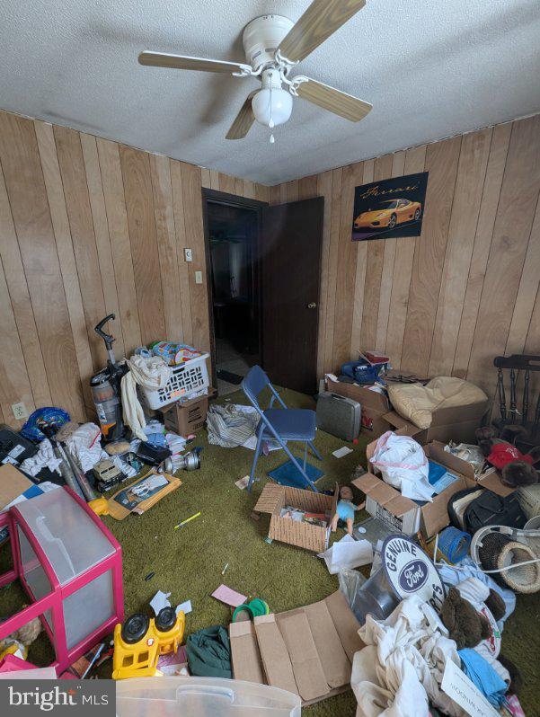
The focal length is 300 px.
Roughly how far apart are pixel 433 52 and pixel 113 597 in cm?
263

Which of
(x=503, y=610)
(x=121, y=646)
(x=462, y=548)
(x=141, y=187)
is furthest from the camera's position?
(x=141, y=187)

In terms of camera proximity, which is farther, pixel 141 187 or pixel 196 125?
pixel 141 187

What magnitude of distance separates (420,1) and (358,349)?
229 cm

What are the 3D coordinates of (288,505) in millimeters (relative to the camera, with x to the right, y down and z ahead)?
(112, 873, 1795)

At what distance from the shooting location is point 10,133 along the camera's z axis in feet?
6.04

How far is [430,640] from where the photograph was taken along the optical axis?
99cm

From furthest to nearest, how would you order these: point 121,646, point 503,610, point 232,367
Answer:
1. point 232,367
2. point 503,610
3. point 121,646

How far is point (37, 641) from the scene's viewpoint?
117cm

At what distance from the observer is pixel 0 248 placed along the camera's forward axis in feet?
6.29

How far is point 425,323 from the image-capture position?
8.28 ft

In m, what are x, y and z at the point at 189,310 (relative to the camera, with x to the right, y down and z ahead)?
(-0.80, -0.48, 2.99)

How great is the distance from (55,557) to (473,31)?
8.34 ft

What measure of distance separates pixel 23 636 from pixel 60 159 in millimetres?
2614

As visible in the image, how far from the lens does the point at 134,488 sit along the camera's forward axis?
193 centimetres

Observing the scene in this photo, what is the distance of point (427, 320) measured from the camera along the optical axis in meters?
2.51

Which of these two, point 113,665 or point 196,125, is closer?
point 113,665

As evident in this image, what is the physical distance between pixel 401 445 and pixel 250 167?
8.88 ft

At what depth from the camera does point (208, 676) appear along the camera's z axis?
3.42ft

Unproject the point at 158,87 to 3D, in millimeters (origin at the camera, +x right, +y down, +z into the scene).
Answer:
(-578, -1406, 1567)

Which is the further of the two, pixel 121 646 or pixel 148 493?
pixel 148 493

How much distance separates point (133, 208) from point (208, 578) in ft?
8.59

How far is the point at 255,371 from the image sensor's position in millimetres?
2072
